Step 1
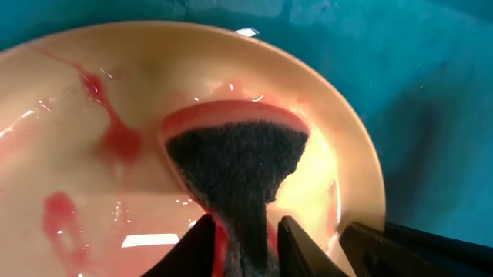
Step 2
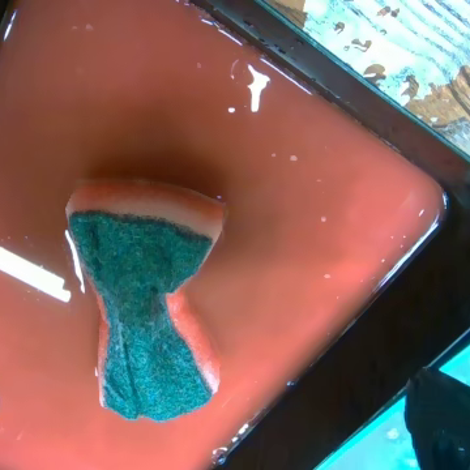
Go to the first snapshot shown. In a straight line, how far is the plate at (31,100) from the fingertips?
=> 3.5 inches
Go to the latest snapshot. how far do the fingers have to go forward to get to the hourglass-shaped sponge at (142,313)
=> 2.1 inches
